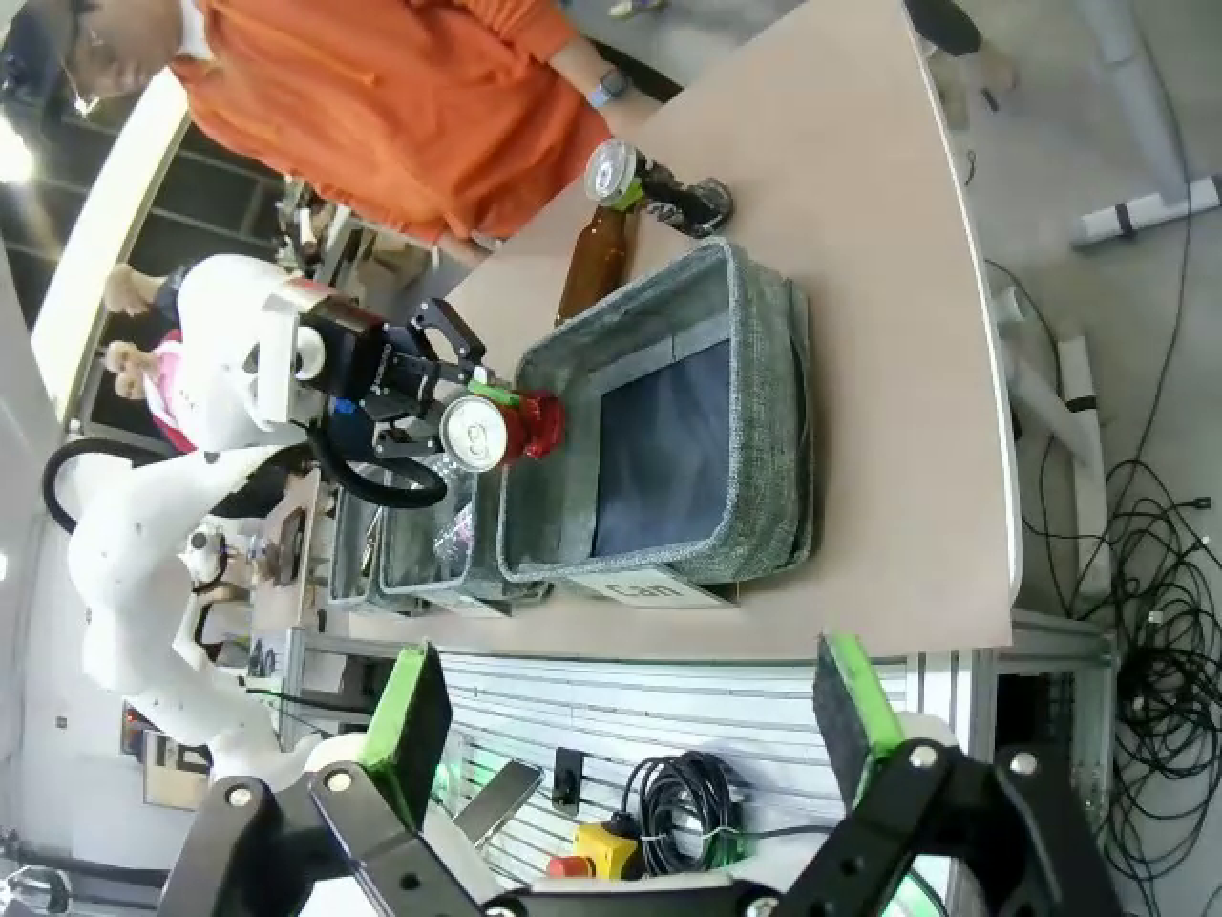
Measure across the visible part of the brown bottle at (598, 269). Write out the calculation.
Actual size ≈ 5.6 cm
Edges: (572, 262), (624, 276)
Size in the image = sqrt((624 - 572)^2 + (276 - 262)^2) = 54 px
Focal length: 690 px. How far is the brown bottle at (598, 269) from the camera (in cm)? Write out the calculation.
Distance from the camera = focal length * actual size / size in the image = 690 * 5.6 / 54 = 71.6 cm
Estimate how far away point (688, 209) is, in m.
0.571
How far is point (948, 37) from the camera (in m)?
1.199
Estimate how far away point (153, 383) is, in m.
2.577
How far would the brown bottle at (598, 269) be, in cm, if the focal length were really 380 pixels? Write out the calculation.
Distance from the camera = focal length * actual size / size in the image = 380 * 5.6 / 54 = 39.4 cm
